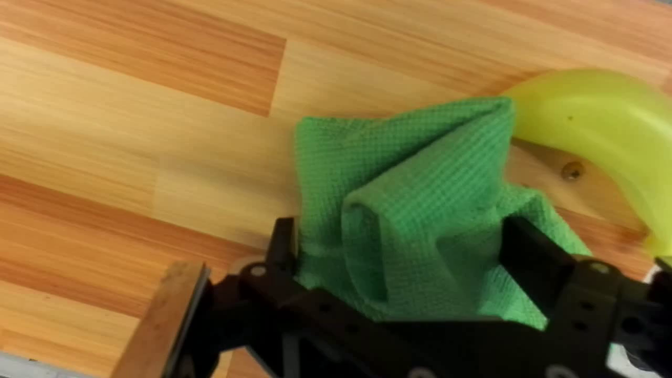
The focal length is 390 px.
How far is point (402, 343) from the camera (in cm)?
7.8
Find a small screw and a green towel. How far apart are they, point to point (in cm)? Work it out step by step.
Small screw: at (258, 271), depth ≈ 11.3 cm
Green towel: at (409, 197), depth ≈ 12.2 cm
Difference in the image plane ≈ 5.1 cm
Depth difference = 12.2 - 11.3 = 0.9 cm
Total distance = sqrt(difference in the image plane^2 + depth difference^2) = sqrt(5.1^2 + 0.9^2) = 5.2 cm
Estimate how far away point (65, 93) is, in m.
0.143
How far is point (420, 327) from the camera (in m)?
0.095
